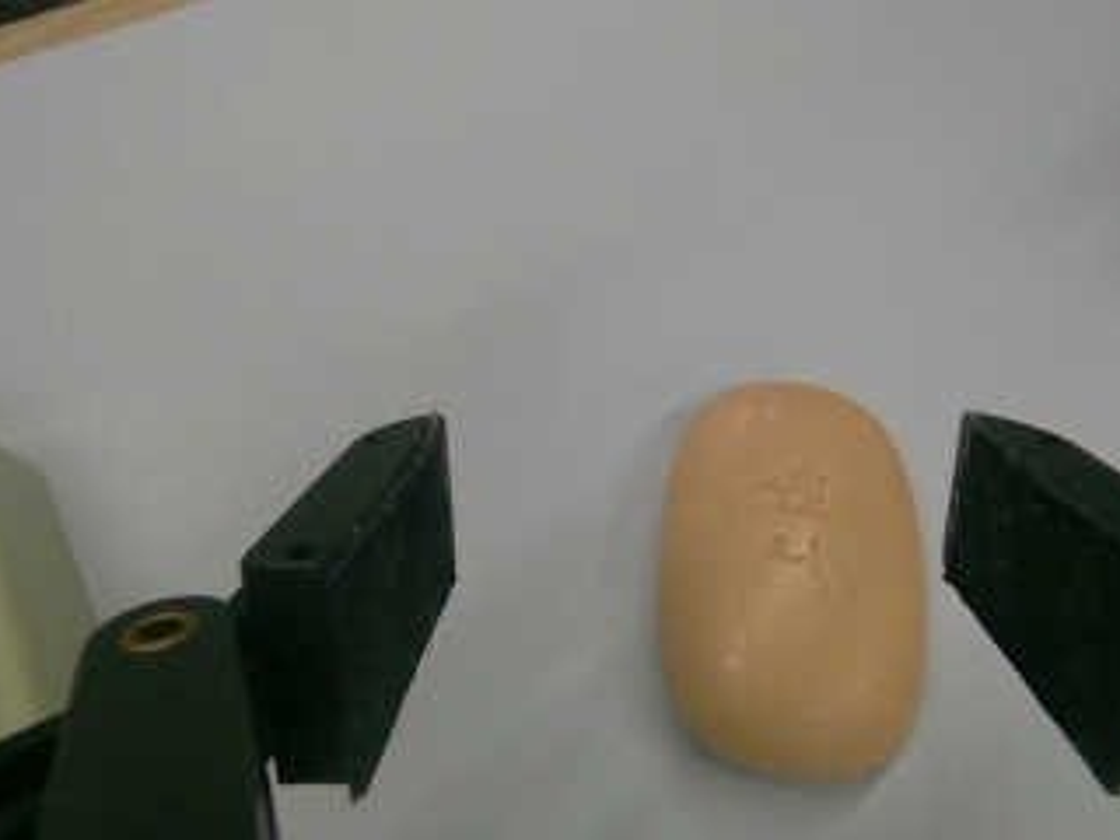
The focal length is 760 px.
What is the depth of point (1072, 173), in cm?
27.0
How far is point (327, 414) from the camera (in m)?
0.20
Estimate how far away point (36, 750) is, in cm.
6.0
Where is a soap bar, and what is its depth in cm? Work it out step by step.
Location: (792, 551)
Opposite edges: (791, 383), (791, 775)
Apparent size = 775 - 383 = 392 px
Actual size ≈ 8.8 cm
Distance = focal length · actual size / apparent size = 760 · 8.8 / 392 = 17.1 cm
